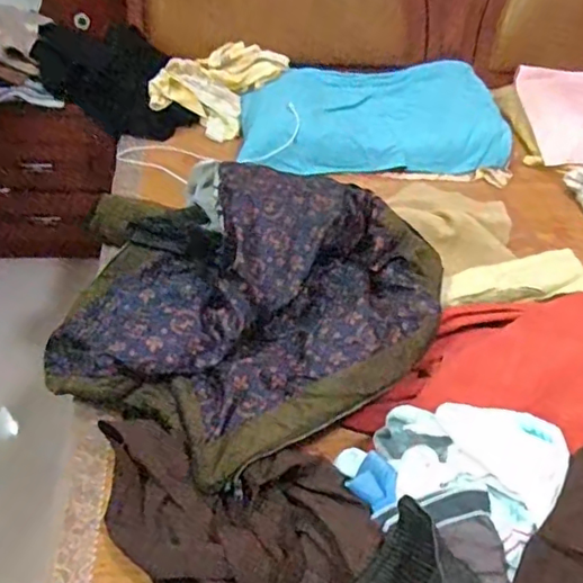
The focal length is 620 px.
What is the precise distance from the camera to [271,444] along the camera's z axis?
0.785 meters

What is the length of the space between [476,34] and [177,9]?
0.848 metres

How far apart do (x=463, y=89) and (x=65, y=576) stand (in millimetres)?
1408

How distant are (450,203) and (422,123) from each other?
1.254 ft

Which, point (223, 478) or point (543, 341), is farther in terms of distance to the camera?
point (543, 341)

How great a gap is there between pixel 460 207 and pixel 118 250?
65.3 centimetres

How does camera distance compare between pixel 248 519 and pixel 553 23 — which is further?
pixel 553 23

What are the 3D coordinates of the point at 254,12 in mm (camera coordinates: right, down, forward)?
(-102, -775, 1732)

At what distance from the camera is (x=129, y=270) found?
3.481ft

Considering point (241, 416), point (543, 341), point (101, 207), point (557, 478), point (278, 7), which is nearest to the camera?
point (557, 478)

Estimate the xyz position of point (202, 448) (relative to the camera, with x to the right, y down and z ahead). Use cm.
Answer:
(-11.4, 20.0, 79.2)

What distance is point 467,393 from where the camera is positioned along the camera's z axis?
34.53 inches

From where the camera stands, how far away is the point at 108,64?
1.565 meters

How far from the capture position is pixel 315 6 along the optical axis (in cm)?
174.3

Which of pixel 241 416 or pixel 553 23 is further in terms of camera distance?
pixel 553 23

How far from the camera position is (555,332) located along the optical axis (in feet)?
2.962

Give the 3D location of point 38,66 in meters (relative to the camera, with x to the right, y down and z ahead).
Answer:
(-0.599, -0.533, 1.476)

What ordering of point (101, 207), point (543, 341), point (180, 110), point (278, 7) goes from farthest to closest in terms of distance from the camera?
1. point (278, 7)
2. point (180, 110)
3. point (101, 207)
4. point (543, 341)

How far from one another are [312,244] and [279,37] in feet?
3.506

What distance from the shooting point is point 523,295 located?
1061 mm

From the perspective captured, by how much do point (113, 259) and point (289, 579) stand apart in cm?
64.3

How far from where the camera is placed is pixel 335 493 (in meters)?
0.746

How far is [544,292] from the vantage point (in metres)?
1.064
